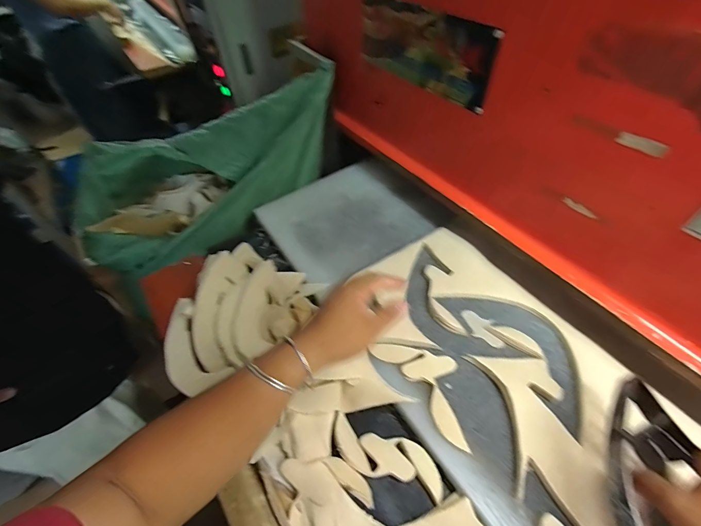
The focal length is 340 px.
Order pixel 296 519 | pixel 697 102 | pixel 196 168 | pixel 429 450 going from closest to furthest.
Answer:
pixel 697 102, pixel 296 519, pixel 429 450, pixel 196 168

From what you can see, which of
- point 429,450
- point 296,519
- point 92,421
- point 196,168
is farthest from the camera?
point 196,168

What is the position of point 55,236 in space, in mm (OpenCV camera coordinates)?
(-952, -84, 1081)

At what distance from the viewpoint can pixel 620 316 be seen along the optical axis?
16.65 inches

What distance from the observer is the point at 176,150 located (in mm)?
738

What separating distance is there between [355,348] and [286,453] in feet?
0.640

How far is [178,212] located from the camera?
86.6 cm

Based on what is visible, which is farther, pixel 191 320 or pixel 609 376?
pixel 191 320

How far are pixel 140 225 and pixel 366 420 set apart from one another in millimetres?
647

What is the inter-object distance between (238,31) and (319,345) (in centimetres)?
99.8

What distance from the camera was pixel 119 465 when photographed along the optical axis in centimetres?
28.8

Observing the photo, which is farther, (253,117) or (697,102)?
(253,117)

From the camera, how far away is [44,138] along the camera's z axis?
81.40 inches

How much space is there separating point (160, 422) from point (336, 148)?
601 millimetres

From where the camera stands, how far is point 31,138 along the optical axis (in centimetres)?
201.4

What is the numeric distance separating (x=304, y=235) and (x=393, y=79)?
1.102ft

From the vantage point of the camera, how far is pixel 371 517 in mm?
391

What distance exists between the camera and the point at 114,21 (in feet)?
4.063

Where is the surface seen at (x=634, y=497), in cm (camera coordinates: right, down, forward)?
(25.8, 21.3, 30.5)

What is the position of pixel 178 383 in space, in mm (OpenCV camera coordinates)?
(-245, 171, 479)

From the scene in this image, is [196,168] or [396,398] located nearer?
[396,398]

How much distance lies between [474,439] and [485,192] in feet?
1.520

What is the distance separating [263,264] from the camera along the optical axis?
57.0cm
